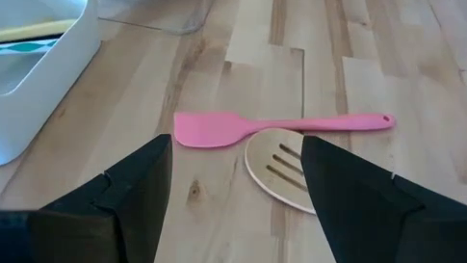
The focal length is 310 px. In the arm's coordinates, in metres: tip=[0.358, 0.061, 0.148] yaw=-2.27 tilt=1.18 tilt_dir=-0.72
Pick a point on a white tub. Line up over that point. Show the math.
White tub: at (26, 82)
Where the gripper would land: below the picture
Error right in the picture ≈ -0.149 m
Error up in the picture ≈ 0.114 m
Picture right, in the arm's axes = (cos(yaw), sin(yaw)) = (cos(-2.27), sin(-2.27)) = (-0.644, -0.765)
Picture up, in the arm's axes = (-sin(yaw), cos(yaw)) = (0.765, -0.644)
Move = error right · picture right + error up · picture up = -0.149 · (-0.644, -0.765) + 0.114 · (0.765, -0.644) = (0.183, 0.041) m
Goal = tip + move = (0.358, 0.061) + (0.183, 0.041) = (0.541, 0.102) m
Length of the move = √(0.183² + 0.041²) = 0.188 m
Lined up already (within 0.02 m)? 0.188 ≥ 0.02, so no
